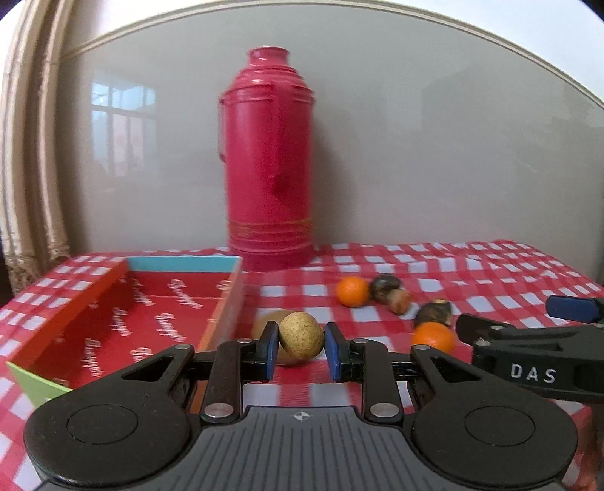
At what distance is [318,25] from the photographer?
437 millimetres

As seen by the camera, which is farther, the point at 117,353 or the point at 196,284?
the point at 196,284

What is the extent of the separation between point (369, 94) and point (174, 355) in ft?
1.910

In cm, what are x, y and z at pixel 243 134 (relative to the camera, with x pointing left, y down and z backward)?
(8.6, -18.5, -37.9)

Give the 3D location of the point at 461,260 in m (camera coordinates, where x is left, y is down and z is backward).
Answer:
(-0.279, -0.001, -0.438)

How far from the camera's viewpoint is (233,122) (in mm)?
382

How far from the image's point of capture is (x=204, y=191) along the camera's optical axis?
0.554 m

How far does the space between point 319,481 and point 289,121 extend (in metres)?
0.404

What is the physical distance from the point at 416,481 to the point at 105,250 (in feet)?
2.482

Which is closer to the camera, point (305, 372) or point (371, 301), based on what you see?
point (305, 372)

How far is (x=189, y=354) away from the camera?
0.092 metres

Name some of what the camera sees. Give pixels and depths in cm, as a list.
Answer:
- tall red thermos (268, 166): 38.6 cm
- red cardboard box (125, 321): 29.3 cm
- small tan round fruit (301, 335): 13.9 cm

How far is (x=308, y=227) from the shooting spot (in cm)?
46.4

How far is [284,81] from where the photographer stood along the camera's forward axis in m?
0.317

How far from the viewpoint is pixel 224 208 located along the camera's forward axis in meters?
0.566

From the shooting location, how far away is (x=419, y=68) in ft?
1.541

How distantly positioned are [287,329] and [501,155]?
70.4 centimetres

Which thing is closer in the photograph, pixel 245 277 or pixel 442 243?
pixel 245 277
